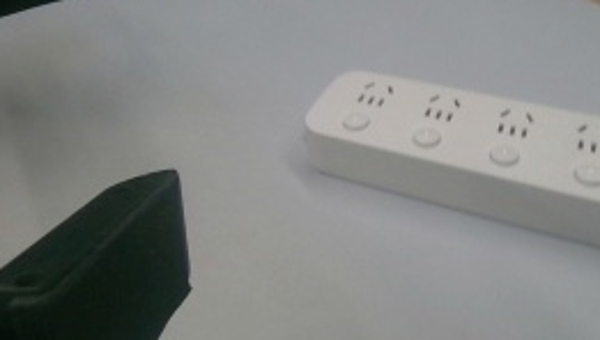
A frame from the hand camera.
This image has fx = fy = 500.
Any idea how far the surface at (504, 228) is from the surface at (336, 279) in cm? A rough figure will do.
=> I get 9 cm.
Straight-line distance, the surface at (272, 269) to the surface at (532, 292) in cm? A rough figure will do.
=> ~13 cm
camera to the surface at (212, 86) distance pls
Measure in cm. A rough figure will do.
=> It's about 38 cm away.
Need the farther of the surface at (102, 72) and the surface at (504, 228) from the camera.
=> I'd go with the surface at (102, 72).
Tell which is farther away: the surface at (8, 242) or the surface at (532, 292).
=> I'd go with the surface at (8, 242).
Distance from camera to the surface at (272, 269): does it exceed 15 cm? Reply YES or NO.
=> YES
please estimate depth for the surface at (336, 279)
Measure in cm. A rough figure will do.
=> That's 24 cm.
